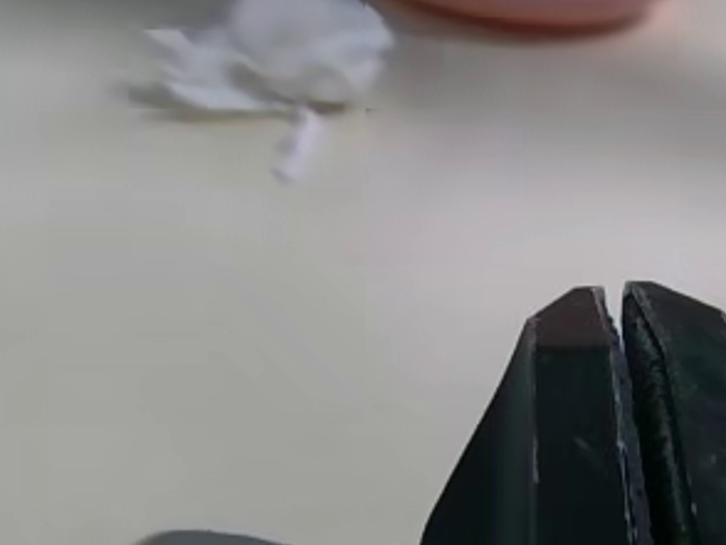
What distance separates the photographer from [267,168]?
316 mm

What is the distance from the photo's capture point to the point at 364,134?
1.098 ft

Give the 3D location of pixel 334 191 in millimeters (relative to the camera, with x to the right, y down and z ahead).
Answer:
(-8, -25, 309)

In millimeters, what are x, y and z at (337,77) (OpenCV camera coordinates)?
(-9, -70, 355)

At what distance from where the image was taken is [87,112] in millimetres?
338

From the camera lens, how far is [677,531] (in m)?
0.060

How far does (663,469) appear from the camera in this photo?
2.53 inches

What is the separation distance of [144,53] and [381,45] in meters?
0.086

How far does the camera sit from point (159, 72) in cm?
36.0

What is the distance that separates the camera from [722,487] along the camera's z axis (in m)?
0.061

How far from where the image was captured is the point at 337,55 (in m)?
0.360

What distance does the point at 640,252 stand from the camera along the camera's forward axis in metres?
0.295

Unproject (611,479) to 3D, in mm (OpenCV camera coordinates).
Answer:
(16, 14, 64)
